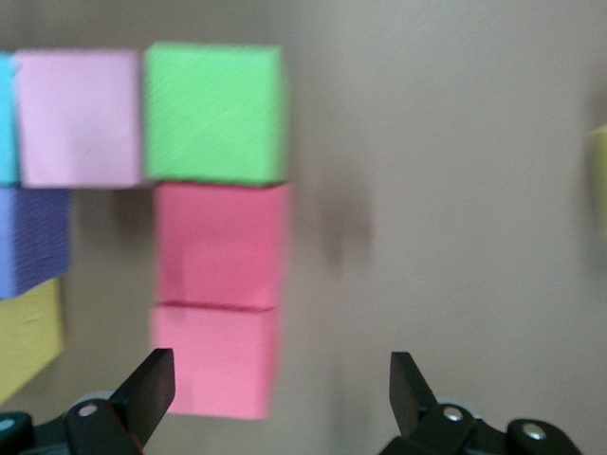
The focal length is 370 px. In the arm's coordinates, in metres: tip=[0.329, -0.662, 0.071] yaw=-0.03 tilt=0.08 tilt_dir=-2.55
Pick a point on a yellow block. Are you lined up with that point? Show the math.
Yellow block: pixel (30, 317)
Where the gripper would land: (299, 309)
Error right in the image ≈ -0.165 m
Error up in the image ≈ 0.003 m
Image right, in the arm's axes = (cos(yaw), sin(yaw)) = (cos(-0.03), sin(-0.03)) = (1.000, -0.030)
Image up, in the arm's axes = (-sin(yaw), cos(yaw)) = (0.030, 1.000)
Move = error right * image right + error up * image up = -0.165 * (1.000, -0.030) + 0.003 * (0.030, 1.000) = (-0.165, 0.008) m
New position = tip + move = (0.329, -0.662) + (-0.165, 0.008) = (0.164, -0.654) m
Length of the move = sqrt((-0.165)^2 + 0.008^2) = 0.165 m
Lined up (within 0.02 m)? 0.165 >= 0.02, so no
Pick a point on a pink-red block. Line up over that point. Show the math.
Pink-red block: pixel (220, 234)
Where the gripper would land: (299, 309)
Error right in the image ≈ -0.032 m
Error up in the image ≈ 0.059 m
Image right, in the arm's axes = (cos(yaw), sin(yaw)) = (cos(-0.03), sin(-0.03)) = (1.000, -0.030)
Image up, in the arm's axes = (-sin(yaw), cos(yaw)) = (0.030, 1.000)
Move = error right * image right + error up * image up = -0.032 * (1.000, -0.030) + 0.059 * (0.030, 1.000) = (-0.030, 0.060) m
New position = tip + move = (0.329, -0.662) + (-0.030, 0.060) = (0.299, -0.602) m
Length of the move = sqrt((-0.030)^2 + 0.060^2) = 0.067 m
Lined up already (within 0.02 m)? 0.067 >= 0.02, so no
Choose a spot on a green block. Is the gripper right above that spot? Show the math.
Green block: pixel (215, 99)
Where the gripper would land: (299, 309)
Error right in the image ≈ -0.031 m
Error up in the image ≈ 0.123 m
Image right, in the arm's axes = (cos(yaw), sin(yaw)) = (cos(-0.03), sin(-0.03)) = (1.000, -0.030)
Image up, in the arm's axes = (-sin(yaw), cos(yaw)) = (0.030, 1.000)
Move = error right * image right + error up * image up = -0.031 * (1.000, -0.030) + 0.123 * (0.030, 1.000) = (-0.027, 0.124) m
New position = tip + move = (0.329, -0.662) + (-0.027, 0.124) = (0.302, -0.538) m
Length of the move = sqrt((-0.027)^2 + 0.124^2) = 0.127 m
Lined up (within 0.02 m)? 0.127 >= 0.02, so no
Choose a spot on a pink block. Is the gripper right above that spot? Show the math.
Pink block: pixel (79, 108)
Where the gripper would land: (299, 309)
Error right in the image ≈ -0.098 m
Error up in the image ≈ 0.120 m
Image right, in the arm's axes = (cos(yaw), sin(yaw)) = (cos(-0.03), sin(-0.03)) = (1.000, -0.030)
Image up, in the arm's axes = (-sin(yaw), cos(yaw)) = (0.030, 1.000)
Move = error right * image right + error up * image up = -0.098 * (1.000, -0.030) + 0.120 * (0.030, 1.000) = (-0.094, 0.123) m
New position = tip + move = (0.329, -0.662) + (-0.094, 0.123) = (0.235, -0.539) m
Length of the move = sqrt((-0.094)^2 + 0.123^2) = 0.155 m
Lined up (within 0.02 m)? 0.155 >= 0.02, so no
